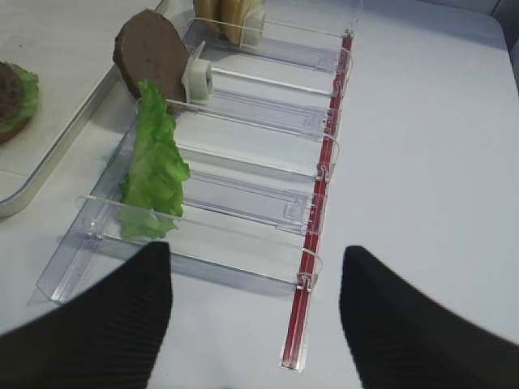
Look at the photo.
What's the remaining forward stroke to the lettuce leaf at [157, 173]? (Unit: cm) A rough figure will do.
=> 15 cm
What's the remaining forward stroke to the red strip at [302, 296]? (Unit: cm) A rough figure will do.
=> 14 cm
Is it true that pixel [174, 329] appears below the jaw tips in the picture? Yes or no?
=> yes
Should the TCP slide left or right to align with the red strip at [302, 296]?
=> right
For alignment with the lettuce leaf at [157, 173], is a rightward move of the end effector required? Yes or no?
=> no
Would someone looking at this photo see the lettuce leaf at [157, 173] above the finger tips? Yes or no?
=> yes
